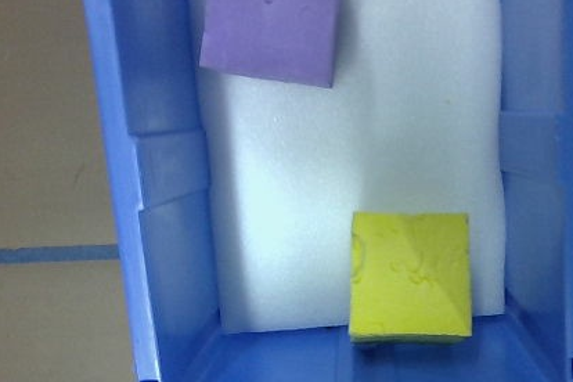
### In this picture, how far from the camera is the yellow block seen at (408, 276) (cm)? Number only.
31.5

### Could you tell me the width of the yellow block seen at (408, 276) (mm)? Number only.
58

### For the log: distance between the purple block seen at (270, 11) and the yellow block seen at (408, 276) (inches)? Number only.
5.5

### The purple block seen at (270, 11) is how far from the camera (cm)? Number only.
29.7

